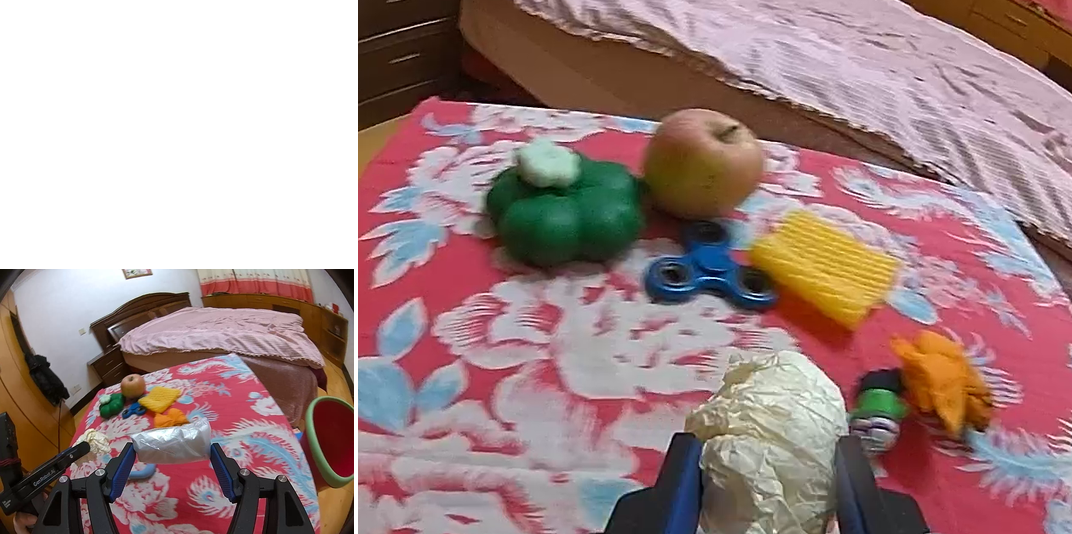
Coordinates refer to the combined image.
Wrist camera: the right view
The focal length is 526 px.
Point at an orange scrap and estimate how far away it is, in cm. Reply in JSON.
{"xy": [942, 382], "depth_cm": 23.1}
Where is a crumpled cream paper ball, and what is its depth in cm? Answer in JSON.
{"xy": [771, 458], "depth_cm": 10.7}
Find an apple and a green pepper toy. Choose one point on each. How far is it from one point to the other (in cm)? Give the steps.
Apple: pixel (702, 160), depth ~ 28.0 cm
Green pepper toy: pixel (561, 208), depth ~ 25.3 cm
Gap across the image ~ 7.7 cm
Depth gap = 28.0 - 25.3 = 2.7 cm
Total distance = sqrt(gap across the image**2 + depth gap**2) = sqrt(7.7**2 + 2.7**2) = 8.2 cm
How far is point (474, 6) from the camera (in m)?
1.089
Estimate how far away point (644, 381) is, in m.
0.229
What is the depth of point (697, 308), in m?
0.271
